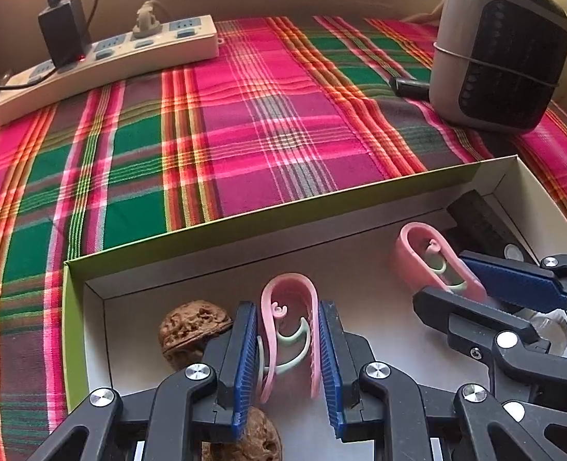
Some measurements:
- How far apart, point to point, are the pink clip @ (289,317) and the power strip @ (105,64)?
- About 27.4 cm
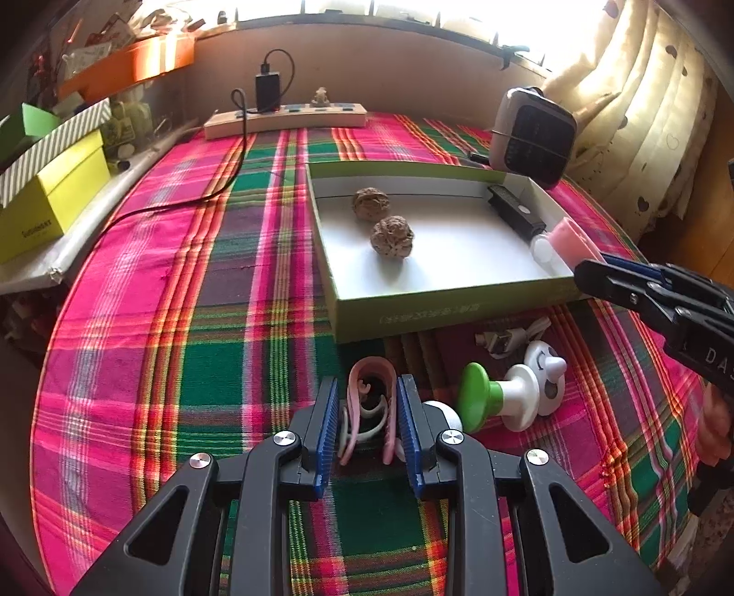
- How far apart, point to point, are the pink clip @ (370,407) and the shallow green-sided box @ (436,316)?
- About 5.9 cm
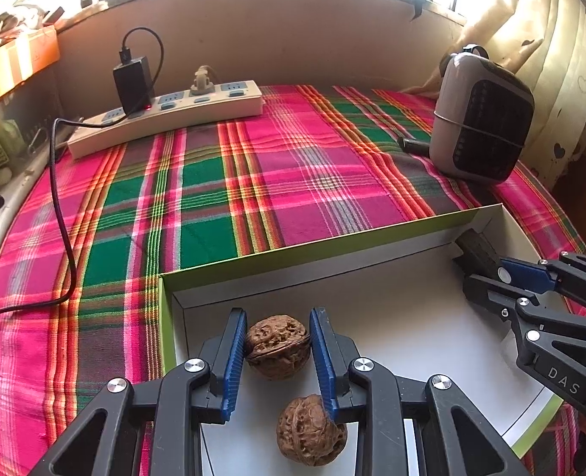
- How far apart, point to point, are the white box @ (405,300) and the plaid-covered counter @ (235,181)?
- About 15.1 cm
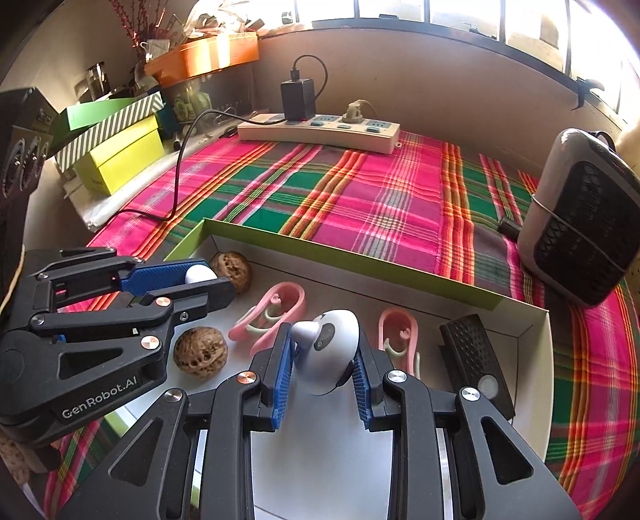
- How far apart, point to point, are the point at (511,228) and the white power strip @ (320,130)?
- About 26.8 cm
